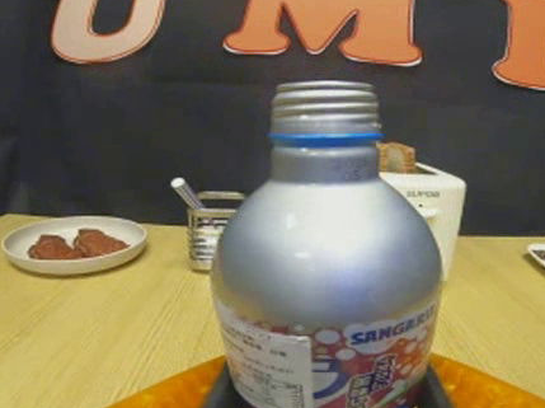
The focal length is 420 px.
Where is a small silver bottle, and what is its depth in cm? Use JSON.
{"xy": [324, 284], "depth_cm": 9.1}
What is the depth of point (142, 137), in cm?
73.2
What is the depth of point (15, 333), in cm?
30.0
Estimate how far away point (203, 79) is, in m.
0.69
